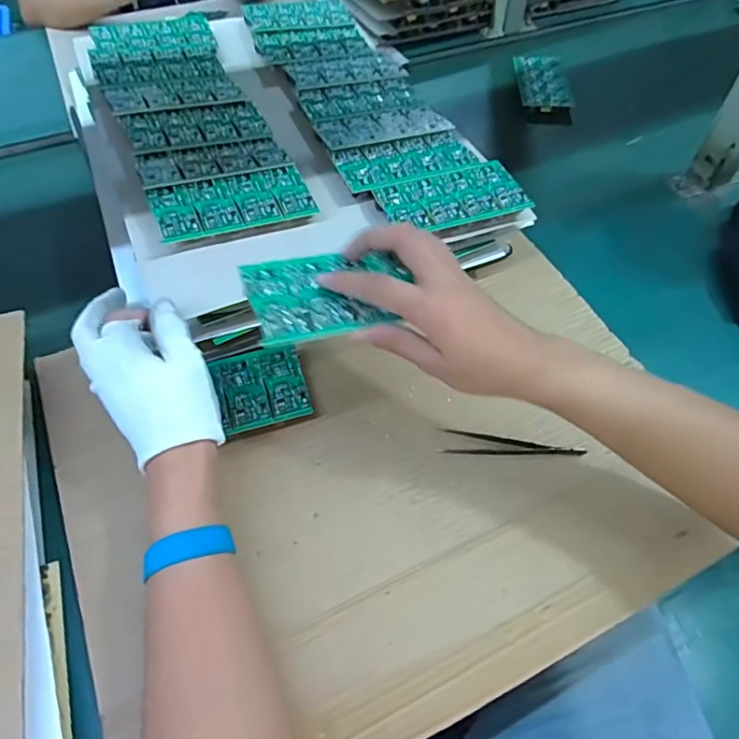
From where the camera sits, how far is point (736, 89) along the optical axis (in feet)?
1.928

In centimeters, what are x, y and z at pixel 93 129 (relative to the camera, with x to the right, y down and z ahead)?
(-29.8, -26.1, 59.5)

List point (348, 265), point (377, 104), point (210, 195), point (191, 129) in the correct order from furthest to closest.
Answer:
1. point (377, 104)
2. point (191, 129)
3. point (210, 195)
4. point (348, 265)

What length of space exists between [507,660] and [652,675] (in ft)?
0.816

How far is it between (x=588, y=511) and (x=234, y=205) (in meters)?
0.398

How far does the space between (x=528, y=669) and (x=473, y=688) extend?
4.3cm

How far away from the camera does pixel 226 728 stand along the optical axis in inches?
12.56

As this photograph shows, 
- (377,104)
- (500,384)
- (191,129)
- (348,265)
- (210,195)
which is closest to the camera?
(500,384)

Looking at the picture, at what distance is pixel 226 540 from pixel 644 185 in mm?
628

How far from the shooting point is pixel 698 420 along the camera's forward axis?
345mm

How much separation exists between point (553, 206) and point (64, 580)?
0.627 meters

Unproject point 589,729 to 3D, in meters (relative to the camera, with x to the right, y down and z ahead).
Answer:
(0.201, 0.327, 0.502)

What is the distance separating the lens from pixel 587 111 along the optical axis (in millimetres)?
773

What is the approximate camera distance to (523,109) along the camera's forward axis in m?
0.772

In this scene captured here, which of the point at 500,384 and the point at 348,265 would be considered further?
the point at 348,265

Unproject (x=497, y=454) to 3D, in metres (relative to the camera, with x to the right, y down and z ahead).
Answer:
(0.109, 0.072, 0.466)

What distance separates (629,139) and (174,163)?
629 millimetres

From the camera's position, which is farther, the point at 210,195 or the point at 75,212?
the point at 75,212

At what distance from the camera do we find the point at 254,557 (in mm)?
416

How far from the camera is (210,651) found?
0.340m

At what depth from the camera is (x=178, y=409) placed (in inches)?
15.48

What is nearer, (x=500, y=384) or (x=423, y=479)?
(x=500, y=384)

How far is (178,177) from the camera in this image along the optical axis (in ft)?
1.626
